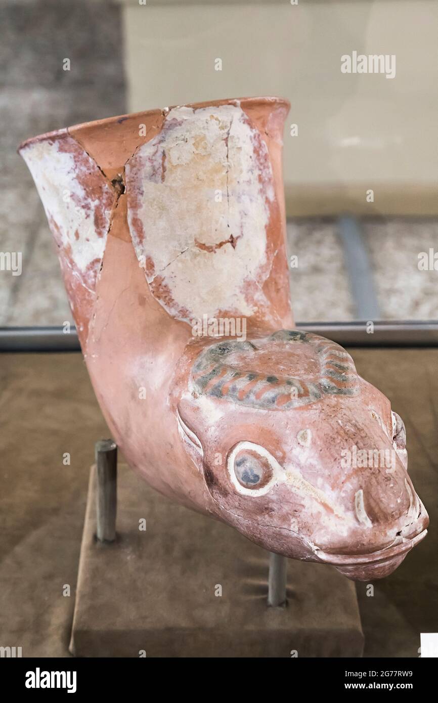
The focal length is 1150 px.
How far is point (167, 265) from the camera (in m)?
0.60
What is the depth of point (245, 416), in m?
0.52
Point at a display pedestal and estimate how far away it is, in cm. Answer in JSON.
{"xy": [188, 587], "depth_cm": 64.1}
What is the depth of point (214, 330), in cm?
59.0
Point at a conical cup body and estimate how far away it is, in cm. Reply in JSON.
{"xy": [165, 252], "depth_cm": 59.8}
